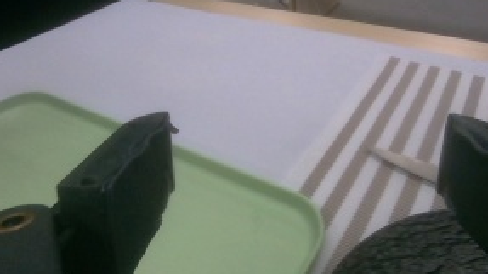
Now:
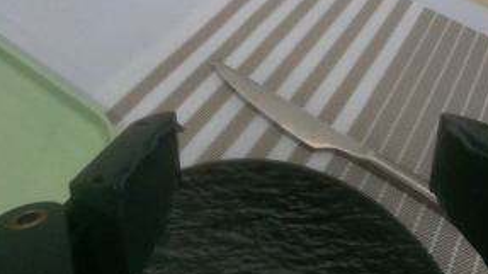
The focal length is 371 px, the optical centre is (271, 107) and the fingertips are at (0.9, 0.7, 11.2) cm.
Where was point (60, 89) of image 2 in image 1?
[257, 181]
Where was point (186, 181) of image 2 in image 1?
[395, 237]
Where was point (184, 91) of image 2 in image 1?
[352, 173]
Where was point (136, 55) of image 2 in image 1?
[301, 152]
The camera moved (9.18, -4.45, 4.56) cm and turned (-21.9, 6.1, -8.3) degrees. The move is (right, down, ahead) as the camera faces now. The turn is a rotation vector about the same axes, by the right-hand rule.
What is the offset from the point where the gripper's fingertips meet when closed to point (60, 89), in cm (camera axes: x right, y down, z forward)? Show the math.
Same point in image 1: (257, 181)
Lens distortion: small
Without the rotation = (257, 181) rotated by (21.9, -6.1, 8.3) degrees = (217, 32)
Parallax in x = 217 - 60 = 157 px
Pixels from centre = 217 - 271 = -54 px
Depth = (focal length · move right - pixels from centre · move ahead) / parallax = (371 · 9.18 - (-54) · 4.56) / 157 = (3405.78 - (-246.24)) / 157 = 3652.02 / 157 = 23.3 cm
Right of the camera ≈ -13.4 cm
Down from the camera ≈ -1.1 cm
From the fingertips = (right, down, depth) - fingertips = (-13.4, -1.1, 23.3) - (0.9, 0.7, 11.2) = (-14.3, -1.8, 12.1) cm
Between the fingers? no
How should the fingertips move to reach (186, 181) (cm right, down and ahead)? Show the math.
Same point in image 1: (395, 237)
Lens distortion: small
Without the rotation = (395, 237) rotated by (21.9, -6.1, 8.3) degrees = (338, 101)
Parallax in x = 338 - 186 = 152 px
Pixels from centre = 338 - 271 = 67 px
Depth = (focal length · move right - pixels from centre · move ahead) / parallax = (371 · 9.18 - 67 · 4.56) / 152 = (3405.78 - 305.52) / 152 = 3100.26 / 152 = 20.4 cm
Right of the camera = (x - centre x) · depth / focal length = (186 - 271) · 20.4 / 371 = -4.7 cm
Down from the camera = (y - centre y) · depth / focal length = (181 - 107) · 20.4 / 371 = 4.1 cm
From the fingertips = (right, down, depth) - fingertips = (-4.7, 4.1, 20.4) - (0.9, 0.7, 11.2) = (-5.6, 3.4, 9.2) cm
Between the fingers? no
